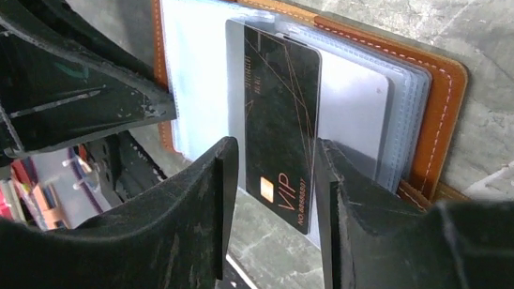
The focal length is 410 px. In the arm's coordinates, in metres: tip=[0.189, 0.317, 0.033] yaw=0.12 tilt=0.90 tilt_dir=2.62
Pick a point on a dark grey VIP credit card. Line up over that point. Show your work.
Dark grey VIP credit card: at (280, 63)
Where the gripper would land: (303, 135)
Gap right in the picture ≈ -0.011 m
Gap up in the picture ≈ 0.027 m
Picture right, in the arm's axes = (cos(yaw), sin(yaw)) = (cos(0.12), sin(0.12)) = (0.993, 0.120)
Picture up, in the arm's axes = (-sin(yaw), cos(yaw)) = (-0.120, 0.993)
Move = gap right × picture right + gap up × picture up = -0.011 × (0.993, 0.120) + 0.027 × (-0.120, 0.993) = (-0.014, 0.025) m
Target = tip + move = (0.189, 0.317) + (-0.014, 0.025) = (0.175, 0.342) m
Length of the move = √((-0.014)² + 0.025²) = 0.029 m
Lined up before the move (within 0.02 m)? 0.029 ≥ 0.02, so no
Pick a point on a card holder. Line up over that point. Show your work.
Card holder: at (449, 72)
Where the gripper would land: (303, 135)
Gap right in the picture ≈ 0.050 m
Gap up in the picture ≈ 0.035 m
Picture right, in the arm's axes = (cos(yaw), sin(yaw)) = (cos(0.12), sin(0.12)) = (0.993, 0.120)
Picture up, in the arm's axes = (-sin(yaw), cos(yaw)) = (-0.120, 0.993)
Move = gap right × picture right + gap up × picture up = 0.050 × (0.993, 0.120) + 0.035 × (-0.120, 0.993) = (0.045, 0.041) m
Target = tip + move = (0.189, 0.317) + (0.045, 0.041) = (0.234, 0.358) m
Length of the move = √(0.045² + 0.041²) = 0.061 m
Lined up before the move (within 0.02 m)? 0.061 ≥ 0.02, so no
